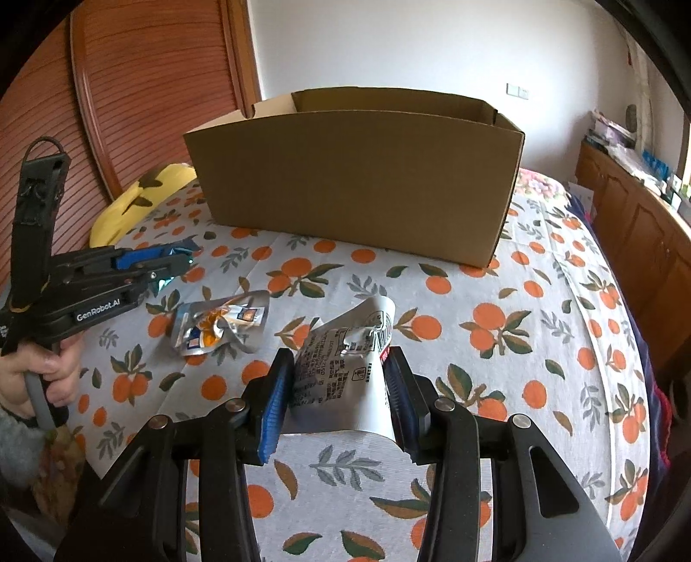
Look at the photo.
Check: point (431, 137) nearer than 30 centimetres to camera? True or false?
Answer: true
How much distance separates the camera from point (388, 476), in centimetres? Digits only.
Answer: 11.1
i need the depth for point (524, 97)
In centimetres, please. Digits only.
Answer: 112.0
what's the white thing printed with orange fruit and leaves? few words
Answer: a tablecloth
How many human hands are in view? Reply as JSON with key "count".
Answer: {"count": 1}
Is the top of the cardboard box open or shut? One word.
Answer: open
